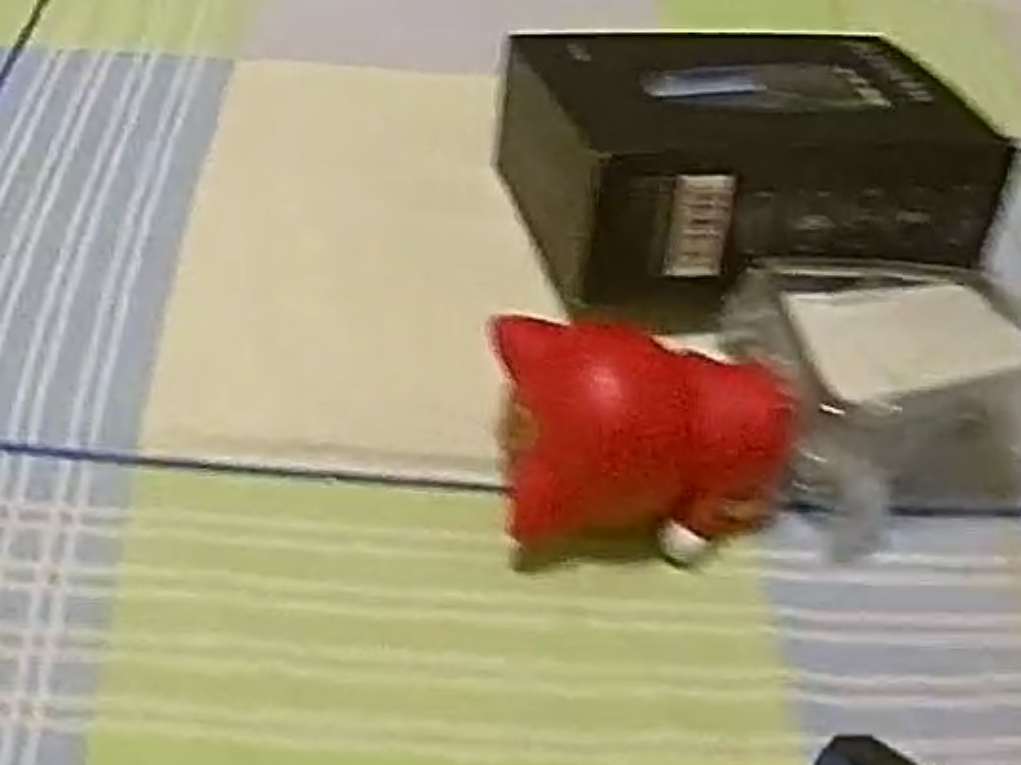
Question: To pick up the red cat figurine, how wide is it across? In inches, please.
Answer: 1.8

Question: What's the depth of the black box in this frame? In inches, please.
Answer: 13.7

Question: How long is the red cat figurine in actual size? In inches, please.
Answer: 2.7

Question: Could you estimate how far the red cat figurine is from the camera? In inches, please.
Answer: 12.2

